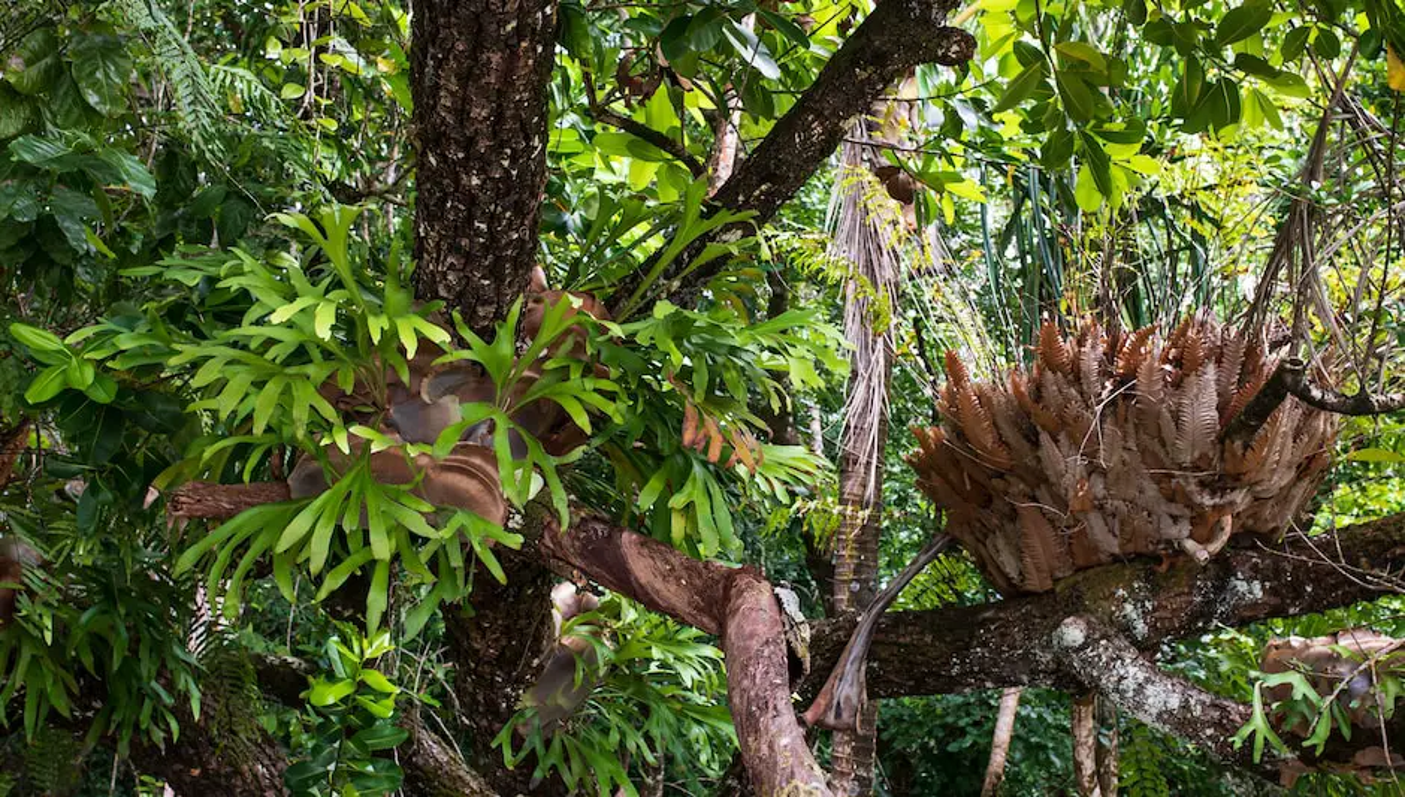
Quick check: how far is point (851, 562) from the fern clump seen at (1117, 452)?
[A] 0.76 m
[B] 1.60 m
B
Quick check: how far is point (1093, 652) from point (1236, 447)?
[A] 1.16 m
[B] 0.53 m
B
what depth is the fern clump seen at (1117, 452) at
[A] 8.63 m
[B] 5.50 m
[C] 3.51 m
C
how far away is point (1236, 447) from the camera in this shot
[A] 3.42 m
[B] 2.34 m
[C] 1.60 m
A
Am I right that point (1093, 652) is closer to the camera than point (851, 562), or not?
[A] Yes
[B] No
A
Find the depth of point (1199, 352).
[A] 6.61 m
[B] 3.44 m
B
